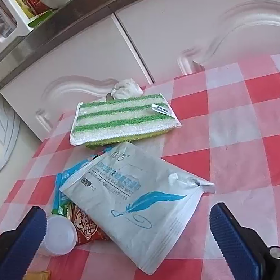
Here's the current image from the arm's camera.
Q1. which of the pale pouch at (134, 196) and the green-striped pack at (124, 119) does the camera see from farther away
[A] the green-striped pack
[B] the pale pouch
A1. A

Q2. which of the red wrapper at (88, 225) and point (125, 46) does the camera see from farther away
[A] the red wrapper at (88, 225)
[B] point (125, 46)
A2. B

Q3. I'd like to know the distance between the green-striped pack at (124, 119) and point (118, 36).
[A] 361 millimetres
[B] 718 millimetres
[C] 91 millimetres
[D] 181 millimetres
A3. D

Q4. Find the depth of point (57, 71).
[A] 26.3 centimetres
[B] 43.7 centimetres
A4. B

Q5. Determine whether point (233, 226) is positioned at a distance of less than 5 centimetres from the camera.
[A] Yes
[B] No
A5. B

